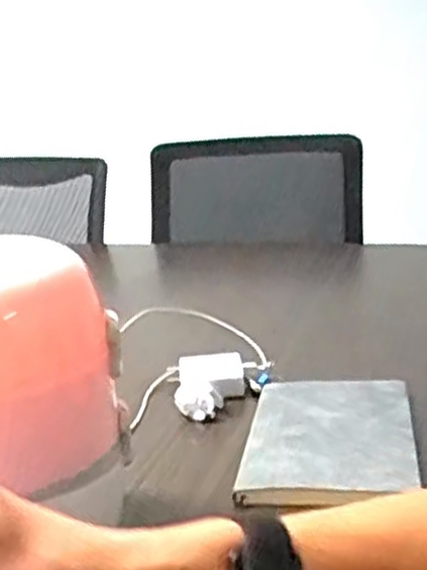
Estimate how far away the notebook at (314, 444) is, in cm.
69.8
